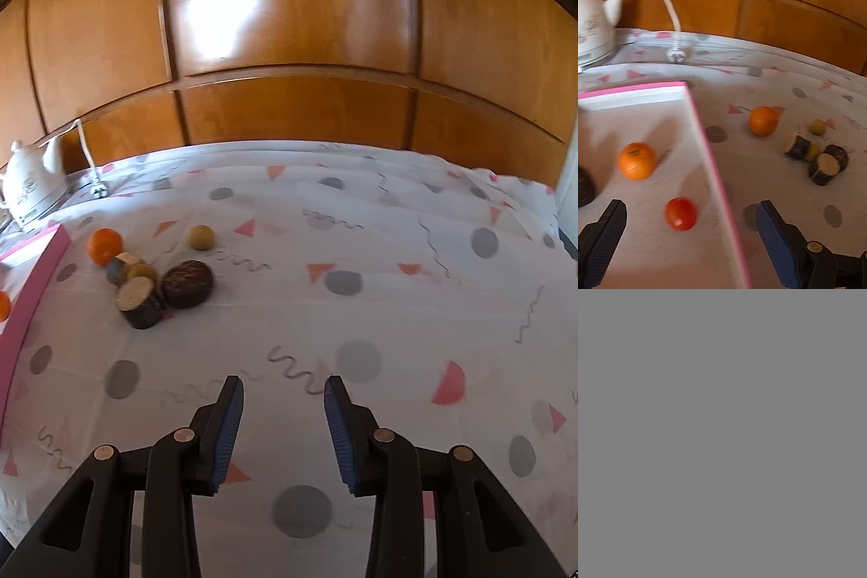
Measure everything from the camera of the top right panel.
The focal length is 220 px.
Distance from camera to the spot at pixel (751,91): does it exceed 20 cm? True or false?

true

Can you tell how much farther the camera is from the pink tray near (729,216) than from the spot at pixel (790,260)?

approx. 10.2 cm

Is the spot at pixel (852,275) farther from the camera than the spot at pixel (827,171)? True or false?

false

